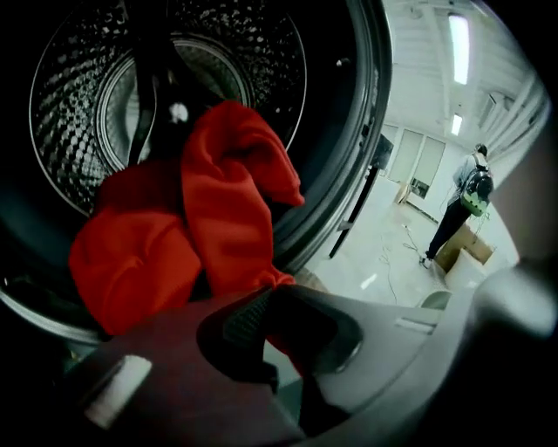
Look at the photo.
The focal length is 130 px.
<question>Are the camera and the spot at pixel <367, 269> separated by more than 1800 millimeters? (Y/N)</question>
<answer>N</answer>
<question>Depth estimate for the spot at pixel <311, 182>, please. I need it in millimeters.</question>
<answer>Somewhere near 165 millimeters.</answer>
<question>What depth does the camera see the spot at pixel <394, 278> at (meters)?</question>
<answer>I'd estimate 0.926 meters.</answer>
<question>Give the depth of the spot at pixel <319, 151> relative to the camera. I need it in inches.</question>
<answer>Looks like 5.9 inches.</answer>
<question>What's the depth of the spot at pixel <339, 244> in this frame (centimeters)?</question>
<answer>90.4 centimeters from the camera.</answer>
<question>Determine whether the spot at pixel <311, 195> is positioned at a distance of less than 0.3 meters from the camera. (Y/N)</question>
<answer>Y</answer>
